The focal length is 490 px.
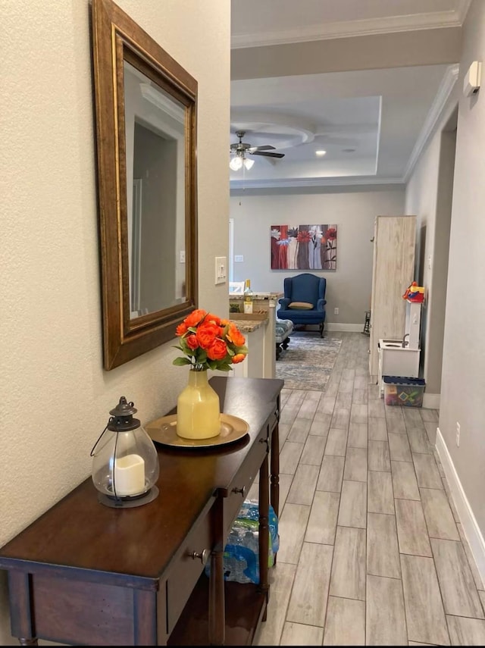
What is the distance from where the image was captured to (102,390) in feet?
4.01

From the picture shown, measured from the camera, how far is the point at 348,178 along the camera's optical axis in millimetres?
8297

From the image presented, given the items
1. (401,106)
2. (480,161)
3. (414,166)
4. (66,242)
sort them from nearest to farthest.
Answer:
(66,242), (480,161), (401,106), (414,166)

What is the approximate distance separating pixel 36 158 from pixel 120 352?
52 centimetres

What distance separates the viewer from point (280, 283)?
922cm

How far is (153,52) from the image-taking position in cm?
140

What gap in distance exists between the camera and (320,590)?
197 cm

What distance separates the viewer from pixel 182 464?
1.22 m

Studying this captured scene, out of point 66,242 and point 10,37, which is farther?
point 66,242

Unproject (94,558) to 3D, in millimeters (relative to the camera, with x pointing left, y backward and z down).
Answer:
(252, -841, 400)

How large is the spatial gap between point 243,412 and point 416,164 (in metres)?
5.75

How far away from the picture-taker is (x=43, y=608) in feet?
2.85

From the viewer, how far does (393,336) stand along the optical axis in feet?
17.6

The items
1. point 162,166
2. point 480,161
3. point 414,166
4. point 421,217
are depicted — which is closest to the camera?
point 162,166

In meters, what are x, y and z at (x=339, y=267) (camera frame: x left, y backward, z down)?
(-1.75, -8.88, -1.01)

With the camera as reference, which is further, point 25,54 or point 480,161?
point 480,161

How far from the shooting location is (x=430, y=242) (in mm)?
4555

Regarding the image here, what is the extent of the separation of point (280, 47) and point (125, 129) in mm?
2718

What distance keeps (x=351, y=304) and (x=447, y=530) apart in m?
6.69

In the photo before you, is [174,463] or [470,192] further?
[470,192]

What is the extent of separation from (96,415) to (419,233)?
514 centimetres

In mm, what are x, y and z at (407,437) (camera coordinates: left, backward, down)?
(-1232, -3695, 850)

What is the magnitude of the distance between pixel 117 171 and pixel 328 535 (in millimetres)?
1949
